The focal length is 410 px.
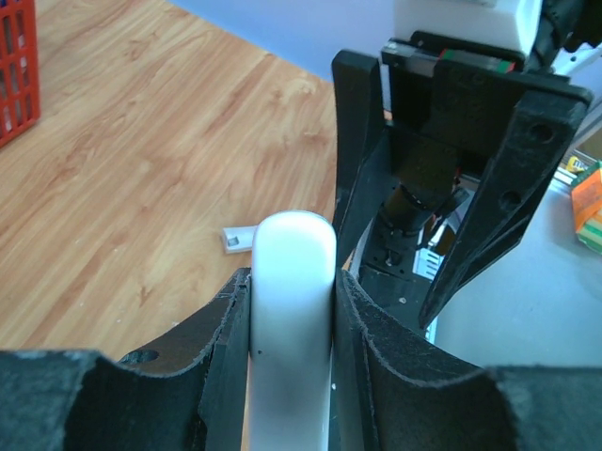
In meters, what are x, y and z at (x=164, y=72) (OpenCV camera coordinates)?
(-0.212, -0.236, 0.626)

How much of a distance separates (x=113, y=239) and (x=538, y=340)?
0.58m

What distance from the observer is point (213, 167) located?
556 mm

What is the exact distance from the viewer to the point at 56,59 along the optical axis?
22.54 inches

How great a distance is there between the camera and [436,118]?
19.7cm

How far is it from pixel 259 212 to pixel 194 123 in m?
0.17

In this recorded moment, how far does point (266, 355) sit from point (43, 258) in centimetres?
43.2

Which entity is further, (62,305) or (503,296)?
(503,296)

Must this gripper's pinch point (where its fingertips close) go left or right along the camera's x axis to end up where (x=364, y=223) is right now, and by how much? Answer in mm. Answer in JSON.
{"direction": "right", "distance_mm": 40}

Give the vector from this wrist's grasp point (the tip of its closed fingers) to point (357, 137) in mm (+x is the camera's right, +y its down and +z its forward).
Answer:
(31, -63, 55)

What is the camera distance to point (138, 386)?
0.03 meters

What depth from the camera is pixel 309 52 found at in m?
0.77

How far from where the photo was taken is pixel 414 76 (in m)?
0.20

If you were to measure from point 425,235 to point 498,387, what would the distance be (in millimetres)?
587

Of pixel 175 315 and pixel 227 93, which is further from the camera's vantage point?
pixel 227 93

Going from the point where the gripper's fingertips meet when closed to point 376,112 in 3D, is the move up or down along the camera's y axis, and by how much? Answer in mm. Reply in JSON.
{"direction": "up", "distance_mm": 74}

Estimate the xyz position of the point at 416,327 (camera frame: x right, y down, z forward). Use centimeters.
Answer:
(14.3, 12.7, 50.6)

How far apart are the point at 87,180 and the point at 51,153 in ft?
0.19

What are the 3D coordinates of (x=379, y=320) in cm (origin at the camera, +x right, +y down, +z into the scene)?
(1.8, 2.2, 9.5)

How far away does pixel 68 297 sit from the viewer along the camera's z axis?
1.329 feet

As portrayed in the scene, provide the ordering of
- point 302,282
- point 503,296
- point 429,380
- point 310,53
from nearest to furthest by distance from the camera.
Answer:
point 429,380 < point 302,282 < point 503,296 < point 310,53

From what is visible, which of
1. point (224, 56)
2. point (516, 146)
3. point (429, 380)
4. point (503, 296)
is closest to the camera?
point (429, 380)

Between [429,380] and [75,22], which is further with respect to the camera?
[75,22]

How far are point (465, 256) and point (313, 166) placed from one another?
441 millimetres

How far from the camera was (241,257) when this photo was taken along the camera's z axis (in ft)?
1.62

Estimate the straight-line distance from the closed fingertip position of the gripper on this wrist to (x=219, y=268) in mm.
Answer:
341

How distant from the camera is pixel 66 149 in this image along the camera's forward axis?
0.50 metres
